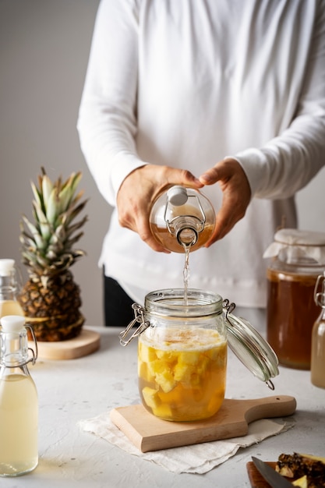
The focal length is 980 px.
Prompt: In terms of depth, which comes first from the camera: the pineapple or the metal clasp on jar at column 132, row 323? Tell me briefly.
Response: I'd say the metal clasp on jar.

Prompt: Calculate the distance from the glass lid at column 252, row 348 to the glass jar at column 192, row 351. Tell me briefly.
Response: That's roughly 0.08 m.

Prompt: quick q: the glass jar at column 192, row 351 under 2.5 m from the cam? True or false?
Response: True

